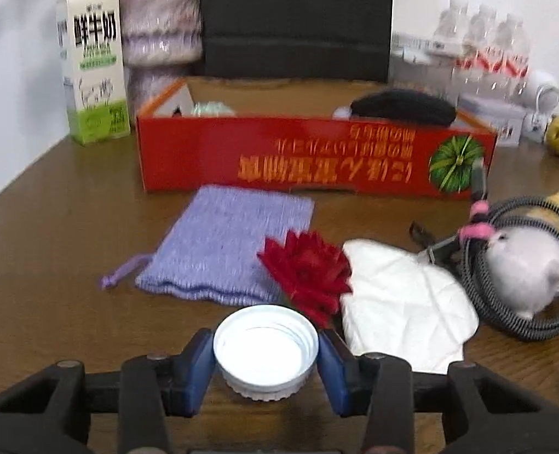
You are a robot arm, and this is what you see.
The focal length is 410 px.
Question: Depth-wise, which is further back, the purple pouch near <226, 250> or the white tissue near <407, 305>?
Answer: the purple pouch

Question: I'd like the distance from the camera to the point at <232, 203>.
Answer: around 32.7 centimeters

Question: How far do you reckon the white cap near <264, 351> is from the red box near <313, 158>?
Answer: around 22.9 centimeters

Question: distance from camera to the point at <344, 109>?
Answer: around 43.8 centimeters

